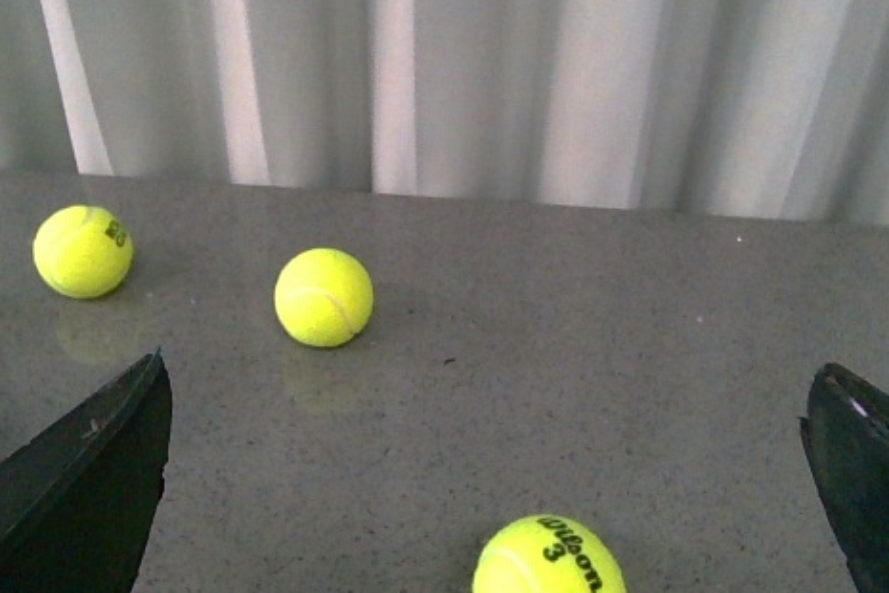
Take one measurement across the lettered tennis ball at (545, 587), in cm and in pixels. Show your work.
Actual size ~ 6.4 cm
Edges: (473, 587), (624, 587)
Apparent size = 624 - 473 = 151 px
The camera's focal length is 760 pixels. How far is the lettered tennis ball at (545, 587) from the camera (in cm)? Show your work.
Distance = focal length * actual size / apparent size = 760 * 6.4 / 151 = 32.2 cm
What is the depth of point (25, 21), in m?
0.698
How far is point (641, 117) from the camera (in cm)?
67.2
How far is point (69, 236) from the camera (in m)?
0.548
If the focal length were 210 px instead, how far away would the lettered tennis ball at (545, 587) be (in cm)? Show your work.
Distance = focal length * actual size / apparent size = 210 * 6.4 / 151 = 8.9 cm
